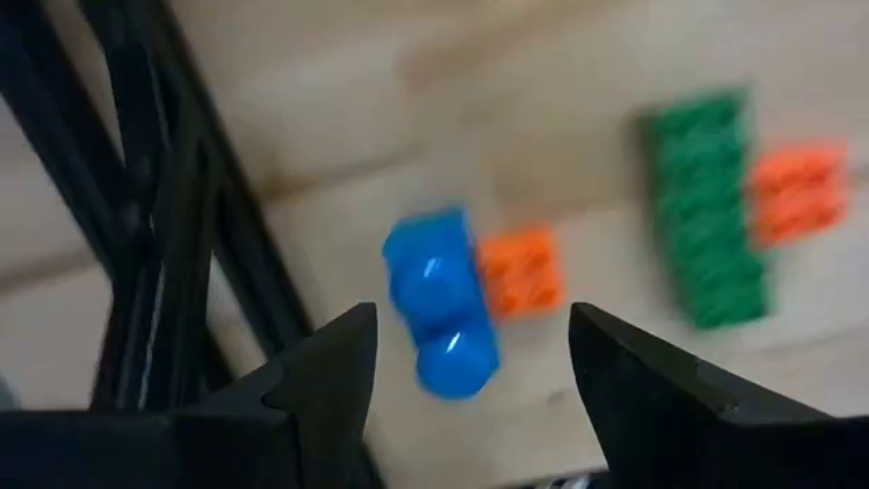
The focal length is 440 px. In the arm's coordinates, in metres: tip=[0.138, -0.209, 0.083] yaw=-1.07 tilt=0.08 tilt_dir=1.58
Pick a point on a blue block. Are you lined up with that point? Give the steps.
Blue block: at (439, 298)
Where the gripper would land: (476, 250)
Error right in the picture ≈ -0.013 m
Error up in the picture ≈ -0.013 m
Picture right, in the arm's axes = (cos(yaw), sin(yaw)) = (cos(-1.07), sin(-1.07)) = (0.480, -0.877)
Picture up, in the arm's axes = (-sin(yaw), cos(yaw)) = (0.877, 0.480)
Move = error right · picture right + error up · picture up = -0.013 · (0.480, -0.877) + (-0.013) · (0.877, 0.480) = (-0.018, 0.005) m
Goal = tip + move = (0.138, -0.209) + (-0.018, 0.005) = (0.120, -0.204) m
Length of the move = √((-0.018)² + 0.005²) = 0.019 m
Lined up (within 0.02 m)? 0.019 < 0.02, so yes
